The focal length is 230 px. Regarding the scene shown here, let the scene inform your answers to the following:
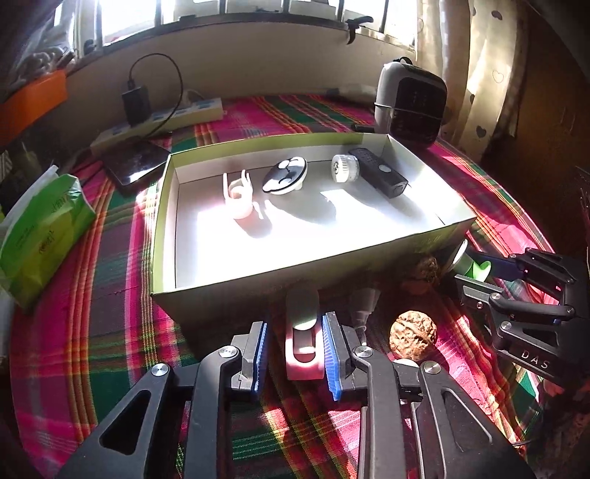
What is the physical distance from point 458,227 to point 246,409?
190 mm

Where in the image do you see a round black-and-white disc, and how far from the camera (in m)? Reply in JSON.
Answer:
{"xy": [285, 176], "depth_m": 0.182}

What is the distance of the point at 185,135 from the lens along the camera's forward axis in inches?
10.85

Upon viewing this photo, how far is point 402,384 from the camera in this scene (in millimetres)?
65

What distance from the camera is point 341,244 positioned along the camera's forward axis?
0.537 ft

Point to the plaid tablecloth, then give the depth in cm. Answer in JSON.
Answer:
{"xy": [111, 313], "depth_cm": 11.5}

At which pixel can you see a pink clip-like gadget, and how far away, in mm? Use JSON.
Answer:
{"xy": [303, 343], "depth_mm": 100}

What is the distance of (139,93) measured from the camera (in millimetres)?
237

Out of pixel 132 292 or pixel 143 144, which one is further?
pixel 143 144

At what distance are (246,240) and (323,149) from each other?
135 millimetres

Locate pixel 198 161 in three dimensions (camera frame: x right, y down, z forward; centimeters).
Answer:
(-9.0, -8.3, 18.7)

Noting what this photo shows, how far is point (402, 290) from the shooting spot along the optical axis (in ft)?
0.469

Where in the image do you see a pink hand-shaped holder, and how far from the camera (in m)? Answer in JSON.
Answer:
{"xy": [238, 197], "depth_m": 0.172}

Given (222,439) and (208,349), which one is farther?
(208,349)

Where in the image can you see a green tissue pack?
(41, 236)

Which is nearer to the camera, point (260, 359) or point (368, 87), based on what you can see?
point (260, 359)

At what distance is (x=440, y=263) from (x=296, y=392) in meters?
0.146

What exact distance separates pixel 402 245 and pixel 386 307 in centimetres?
4.1

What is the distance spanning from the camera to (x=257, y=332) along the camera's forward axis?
3.75 inches

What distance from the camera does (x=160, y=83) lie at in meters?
0.316

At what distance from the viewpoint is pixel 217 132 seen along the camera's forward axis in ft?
0.897

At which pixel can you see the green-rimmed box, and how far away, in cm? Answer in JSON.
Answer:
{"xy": [162, 221], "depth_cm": 13.0}

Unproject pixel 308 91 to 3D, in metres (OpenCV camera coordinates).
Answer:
(0.034, -0.394, 0.460)
